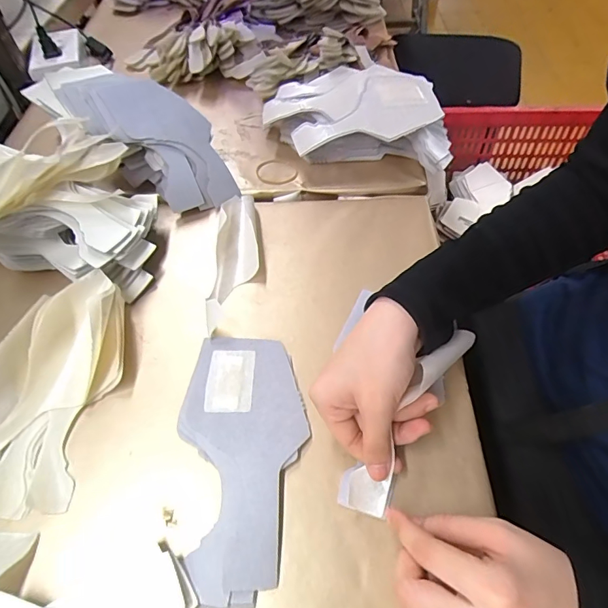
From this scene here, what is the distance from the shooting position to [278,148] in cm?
52.7

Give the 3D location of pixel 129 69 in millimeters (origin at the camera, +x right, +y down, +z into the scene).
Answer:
(-270, -361, 665)

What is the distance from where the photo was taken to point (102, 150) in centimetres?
42.9

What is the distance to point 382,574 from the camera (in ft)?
0.911

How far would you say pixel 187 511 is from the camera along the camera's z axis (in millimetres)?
301

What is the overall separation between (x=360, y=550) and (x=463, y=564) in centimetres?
7.4

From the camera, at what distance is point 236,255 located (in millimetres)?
442

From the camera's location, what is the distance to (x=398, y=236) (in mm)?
447

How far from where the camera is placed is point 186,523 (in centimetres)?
29.6

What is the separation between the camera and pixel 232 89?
613mm

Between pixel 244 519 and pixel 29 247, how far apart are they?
32.2 centimetres

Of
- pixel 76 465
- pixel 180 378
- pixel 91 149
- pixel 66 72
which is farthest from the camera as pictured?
pixel 66 72

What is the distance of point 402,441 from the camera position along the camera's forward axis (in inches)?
12.03

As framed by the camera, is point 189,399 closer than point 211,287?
Yes

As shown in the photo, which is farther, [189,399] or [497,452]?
[497,452]

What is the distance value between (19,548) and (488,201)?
2.911ft

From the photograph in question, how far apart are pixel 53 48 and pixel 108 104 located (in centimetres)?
26.0

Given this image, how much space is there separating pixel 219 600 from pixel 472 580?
0.496ft

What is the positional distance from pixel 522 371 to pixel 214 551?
0.340 m

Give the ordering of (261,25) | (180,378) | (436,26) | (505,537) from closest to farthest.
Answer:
1. (505,537)
2. (180,378)
3. (261,25)
4. (436,26)

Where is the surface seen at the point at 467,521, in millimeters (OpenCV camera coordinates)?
(101, 134, 266)

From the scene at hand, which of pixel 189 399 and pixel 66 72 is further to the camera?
pixel 66 72

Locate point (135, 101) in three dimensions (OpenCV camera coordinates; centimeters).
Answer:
(-18.6, -22.3, 47.5)
